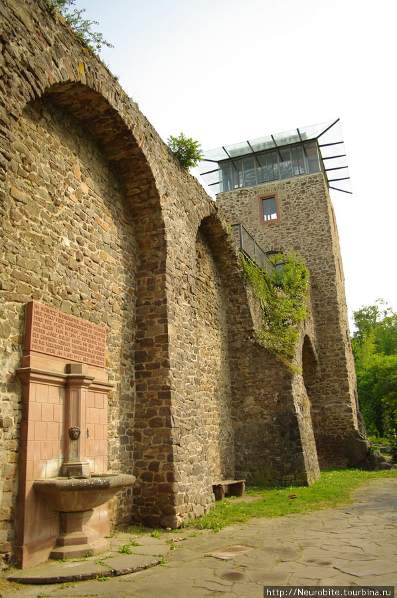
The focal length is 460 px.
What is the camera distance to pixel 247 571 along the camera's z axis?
4.50m

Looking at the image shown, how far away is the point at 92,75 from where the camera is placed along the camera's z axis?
256 inches

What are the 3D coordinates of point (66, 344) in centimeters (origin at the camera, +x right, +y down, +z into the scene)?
(-168, 58, 590)

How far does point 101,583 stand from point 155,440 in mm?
2936

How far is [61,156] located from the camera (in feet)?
21.6

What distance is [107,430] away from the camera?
6.62 m

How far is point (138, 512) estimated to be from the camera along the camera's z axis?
6.92 metres

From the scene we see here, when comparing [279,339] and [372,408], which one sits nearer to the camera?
[279,339]

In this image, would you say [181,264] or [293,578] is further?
[181,264]

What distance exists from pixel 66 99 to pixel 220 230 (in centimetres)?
534

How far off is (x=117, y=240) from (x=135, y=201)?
0.89m

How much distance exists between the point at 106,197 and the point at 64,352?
2950 millimetres

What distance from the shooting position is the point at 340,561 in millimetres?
4629

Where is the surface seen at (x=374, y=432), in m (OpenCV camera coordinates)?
(8.57, 6.53, 22.64)

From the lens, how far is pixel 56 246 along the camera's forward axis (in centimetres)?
614

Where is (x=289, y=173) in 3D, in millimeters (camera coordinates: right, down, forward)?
(4066, -5604, 20656)

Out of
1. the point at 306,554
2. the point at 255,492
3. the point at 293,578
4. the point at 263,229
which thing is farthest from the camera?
the point at 263,229

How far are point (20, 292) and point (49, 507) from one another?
2421 millimetres

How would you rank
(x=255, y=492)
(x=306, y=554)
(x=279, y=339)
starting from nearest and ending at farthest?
1. (x=306, y=554)
2. (x=255, y=492)
3. (x=279, y=339)

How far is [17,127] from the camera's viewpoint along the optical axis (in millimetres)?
5789

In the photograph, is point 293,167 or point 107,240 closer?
point 107,240

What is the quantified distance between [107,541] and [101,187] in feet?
16.8

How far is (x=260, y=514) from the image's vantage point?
750 centimetres
